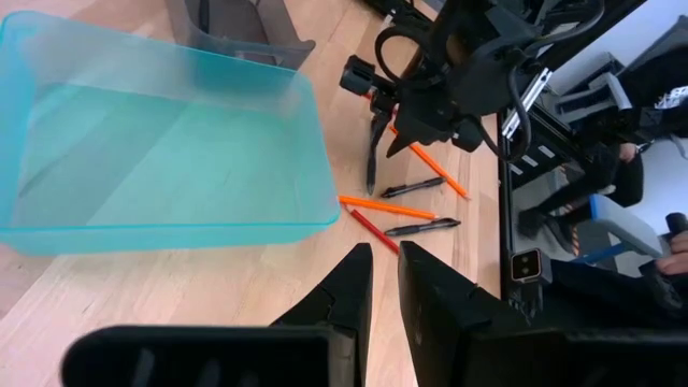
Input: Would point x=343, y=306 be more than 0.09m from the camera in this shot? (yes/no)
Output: no
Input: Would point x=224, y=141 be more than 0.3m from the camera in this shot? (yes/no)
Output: yes
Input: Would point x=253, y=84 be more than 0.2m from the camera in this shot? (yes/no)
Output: yes
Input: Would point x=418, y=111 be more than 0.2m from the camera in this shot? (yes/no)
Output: yes
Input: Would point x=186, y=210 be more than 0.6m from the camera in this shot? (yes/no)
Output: no
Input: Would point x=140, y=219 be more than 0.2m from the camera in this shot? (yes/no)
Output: yes
